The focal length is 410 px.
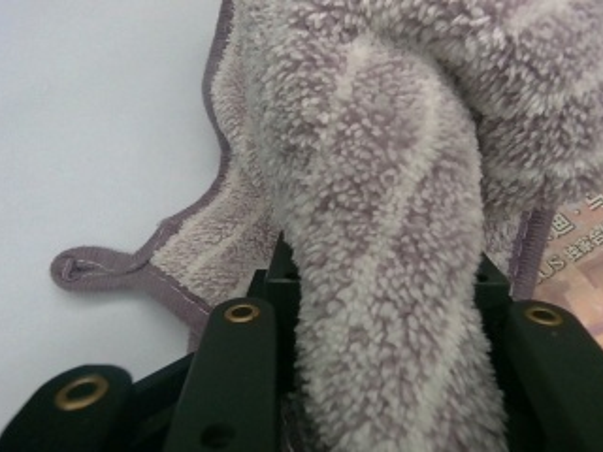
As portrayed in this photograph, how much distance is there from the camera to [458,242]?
0.228 ft

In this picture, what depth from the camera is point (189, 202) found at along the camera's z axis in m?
0.137

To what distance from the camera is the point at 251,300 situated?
0.075 m

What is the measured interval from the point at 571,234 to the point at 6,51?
0.235 meters

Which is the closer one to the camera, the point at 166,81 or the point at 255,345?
the point at 255,345

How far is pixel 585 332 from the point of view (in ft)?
0.207

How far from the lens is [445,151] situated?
0.236ft

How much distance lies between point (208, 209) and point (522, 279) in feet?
0.277

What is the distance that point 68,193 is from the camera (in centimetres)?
14.8

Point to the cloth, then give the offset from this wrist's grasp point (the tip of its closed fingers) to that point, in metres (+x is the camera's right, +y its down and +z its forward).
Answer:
(391,189), offset (-0.001, -0.014, -0.042)

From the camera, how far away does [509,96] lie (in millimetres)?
73

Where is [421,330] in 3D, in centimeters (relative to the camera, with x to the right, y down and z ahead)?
(1.9, 1.7, 6.4)

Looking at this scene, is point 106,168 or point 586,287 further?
point 106,168

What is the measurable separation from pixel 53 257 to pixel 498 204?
133 millimetres

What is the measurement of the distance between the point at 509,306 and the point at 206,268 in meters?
0.071

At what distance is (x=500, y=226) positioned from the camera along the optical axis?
0.306 feet

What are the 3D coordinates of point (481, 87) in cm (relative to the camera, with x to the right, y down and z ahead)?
(3.4, -2.6, 7.4)

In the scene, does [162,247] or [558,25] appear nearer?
[558,25]
